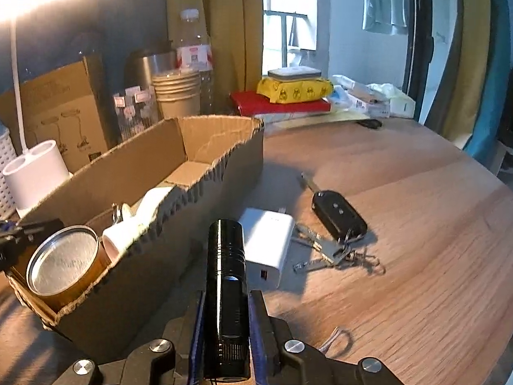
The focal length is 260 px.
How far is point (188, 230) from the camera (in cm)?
18.0
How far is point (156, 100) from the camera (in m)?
0.337
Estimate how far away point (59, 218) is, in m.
0.199
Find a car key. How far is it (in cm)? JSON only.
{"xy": [333, 210], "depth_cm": 22.4}
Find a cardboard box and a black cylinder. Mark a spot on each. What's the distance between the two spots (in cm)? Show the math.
Cardboard box: at (108, 307), depth: about 12.5 cm
Black cylinder: at (225, 304), depth: about 11.2 cm
Offset in the image plane: about 6.4 cm
Depth offset = 12.5 - 11.2 = 1.3 cm
Total distance = sqrt(offset in the image plane^2 + depth offset^2) = sqrt(6.4^2 + 1.3^2) = 6.5 cm
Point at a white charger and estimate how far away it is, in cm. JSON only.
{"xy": [267, 231], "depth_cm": 19.6}
